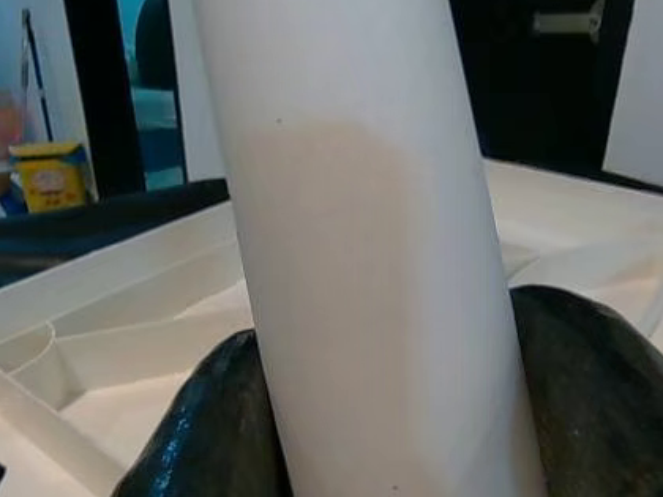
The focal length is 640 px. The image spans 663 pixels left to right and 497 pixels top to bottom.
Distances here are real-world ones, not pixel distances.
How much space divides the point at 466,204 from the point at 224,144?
0.03 metres

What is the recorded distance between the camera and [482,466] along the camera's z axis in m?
0.07

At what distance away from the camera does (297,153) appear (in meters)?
0.07

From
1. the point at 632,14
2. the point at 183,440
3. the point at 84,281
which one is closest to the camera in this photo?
the point at 183,440

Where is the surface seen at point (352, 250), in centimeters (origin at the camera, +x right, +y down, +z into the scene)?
(0.2, 0.0, 7.3)

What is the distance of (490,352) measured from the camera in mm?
76

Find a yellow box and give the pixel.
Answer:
(52, 174)

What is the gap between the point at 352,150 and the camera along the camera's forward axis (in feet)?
0.24

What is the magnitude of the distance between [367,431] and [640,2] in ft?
2.18

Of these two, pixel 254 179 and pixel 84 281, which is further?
pixel 84 281

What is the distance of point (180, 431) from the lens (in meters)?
0.07

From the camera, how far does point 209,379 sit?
0.254 ft

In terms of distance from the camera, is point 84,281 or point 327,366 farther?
point 84,281

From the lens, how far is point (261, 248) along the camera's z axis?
0.08m

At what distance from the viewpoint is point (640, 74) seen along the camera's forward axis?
61.5 centimetres

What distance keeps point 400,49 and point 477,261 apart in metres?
0.03

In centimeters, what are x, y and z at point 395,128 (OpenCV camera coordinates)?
(0.7, -1.4, 7.4)

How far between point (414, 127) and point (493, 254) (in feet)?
0.06
